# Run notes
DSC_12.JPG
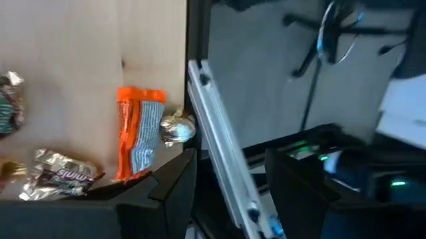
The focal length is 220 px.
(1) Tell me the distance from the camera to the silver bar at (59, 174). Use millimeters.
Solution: ~158mm.
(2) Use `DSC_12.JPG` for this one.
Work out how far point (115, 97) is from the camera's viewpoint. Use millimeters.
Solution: ~162mm.
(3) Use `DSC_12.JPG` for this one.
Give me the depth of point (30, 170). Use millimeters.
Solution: ~150mm.
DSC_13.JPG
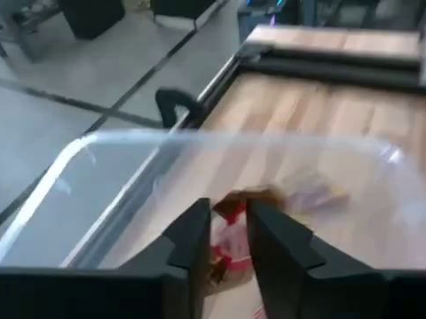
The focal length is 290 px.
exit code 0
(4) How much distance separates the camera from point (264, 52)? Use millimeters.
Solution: ~545mm.
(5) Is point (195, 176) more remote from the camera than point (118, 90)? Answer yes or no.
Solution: No.
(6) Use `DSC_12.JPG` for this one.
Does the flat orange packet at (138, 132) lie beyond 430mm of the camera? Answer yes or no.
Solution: No.
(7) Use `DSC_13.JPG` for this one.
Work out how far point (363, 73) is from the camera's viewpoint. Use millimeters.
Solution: ~455mm.
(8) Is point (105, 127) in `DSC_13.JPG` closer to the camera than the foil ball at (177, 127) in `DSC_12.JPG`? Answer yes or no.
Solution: No.
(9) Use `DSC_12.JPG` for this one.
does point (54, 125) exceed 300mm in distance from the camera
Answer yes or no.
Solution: No.
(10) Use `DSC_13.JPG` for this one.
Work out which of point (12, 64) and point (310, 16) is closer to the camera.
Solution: Point (310, 16).
